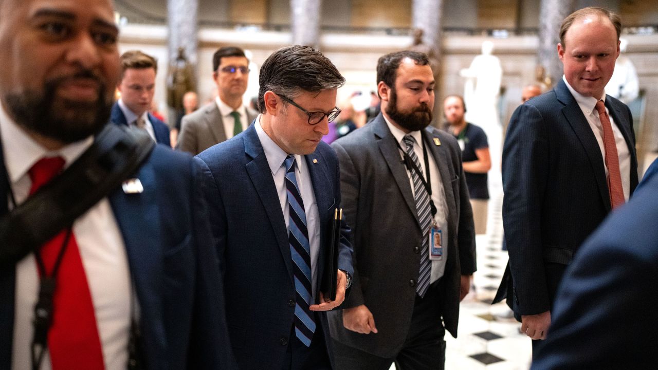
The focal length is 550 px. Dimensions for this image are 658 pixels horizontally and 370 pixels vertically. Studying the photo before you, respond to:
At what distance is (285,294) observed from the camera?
2021 mm

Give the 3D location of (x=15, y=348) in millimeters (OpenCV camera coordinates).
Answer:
(-605, 316, 1068)

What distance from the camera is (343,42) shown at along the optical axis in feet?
76.0

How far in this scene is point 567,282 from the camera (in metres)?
0.82

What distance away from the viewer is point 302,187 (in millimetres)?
2227

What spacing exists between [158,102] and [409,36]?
1096 centimetres

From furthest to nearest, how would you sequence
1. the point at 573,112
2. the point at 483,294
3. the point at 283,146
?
the point at 483,294 > the point at 573,112 > the point at 283,146

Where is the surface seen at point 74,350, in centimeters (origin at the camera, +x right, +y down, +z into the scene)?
(-50, 33, 109)

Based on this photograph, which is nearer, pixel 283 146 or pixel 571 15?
pixel 283 146

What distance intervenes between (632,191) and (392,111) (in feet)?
3.98

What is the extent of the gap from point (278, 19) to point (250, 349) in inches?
1038

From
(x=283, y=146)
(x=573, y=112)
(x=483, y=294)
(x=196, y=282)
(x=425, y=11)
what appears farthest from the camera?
(x=425, y=11)

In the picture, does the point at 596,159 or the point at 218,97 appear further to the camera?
the point at 218,97

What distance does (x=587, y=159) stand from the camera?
97.3 inches

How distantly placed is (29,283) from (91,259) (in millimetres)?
118

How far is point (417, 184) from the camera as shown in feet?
9.43

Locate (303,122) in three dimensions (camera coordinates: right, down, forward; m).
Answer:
(-0.10, -0.24, 2.13)

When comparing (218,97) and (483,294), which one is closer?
(218,97)

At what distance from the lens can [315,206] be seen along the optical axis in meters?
2.21

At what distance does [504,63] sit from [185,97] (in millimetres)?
15371

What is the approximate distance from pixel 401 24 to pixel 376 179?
24801mm

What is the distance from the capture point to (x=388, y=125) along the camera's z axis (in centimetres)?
296

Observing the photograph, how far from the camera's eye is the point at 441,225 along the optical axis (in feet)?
9.62
